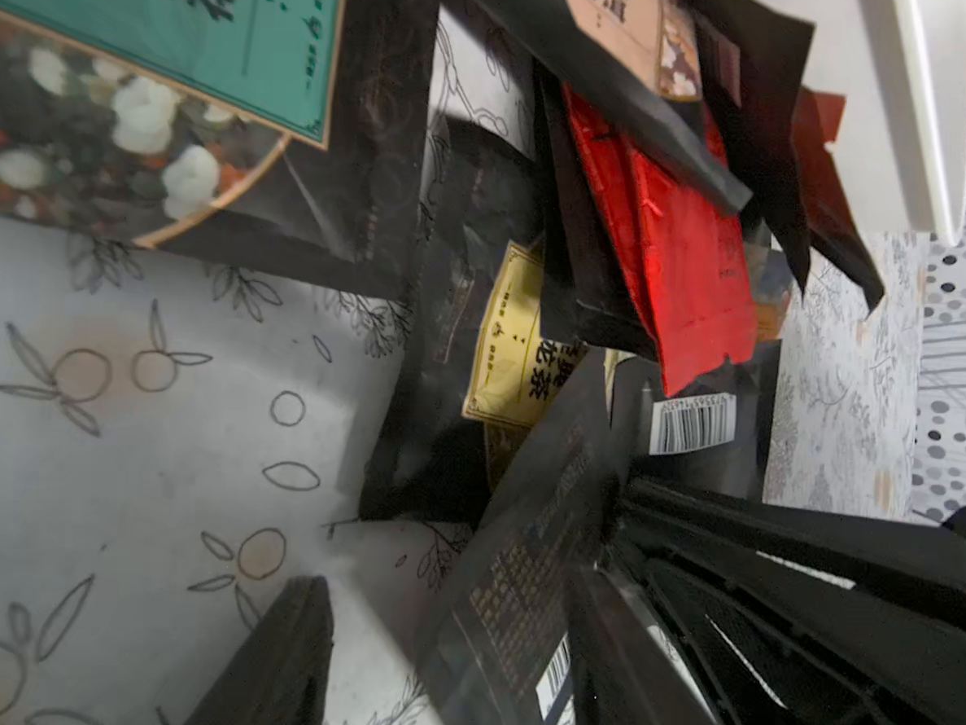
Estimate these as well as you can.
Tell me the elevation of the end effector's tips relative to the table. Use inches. roughly 0.7 inches
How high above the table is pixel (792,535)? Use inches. roughly 1.9 inches
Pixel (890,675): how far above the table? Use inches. roughly 2.7 inches
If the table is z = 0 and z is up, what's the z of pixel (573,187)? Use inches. roughly 0.7 inches
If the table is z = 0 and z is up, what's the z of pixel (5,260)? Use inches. roughly 0.0 inches
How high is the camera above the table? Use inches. roughly 3.5 inches
